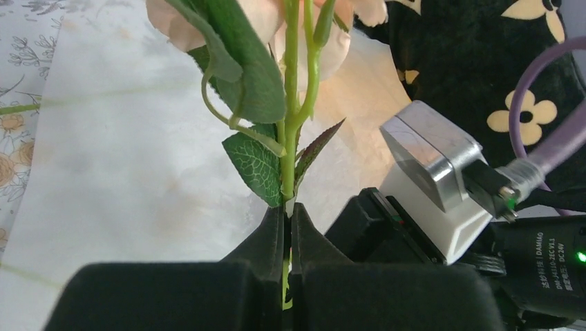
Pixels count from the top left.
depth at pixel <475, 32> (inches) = 22
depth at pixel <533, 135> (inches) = 22
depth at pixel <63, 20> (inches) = 14
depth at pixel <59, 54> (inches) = 14
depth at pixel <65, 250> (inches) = 13
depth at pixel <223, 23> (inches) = 3
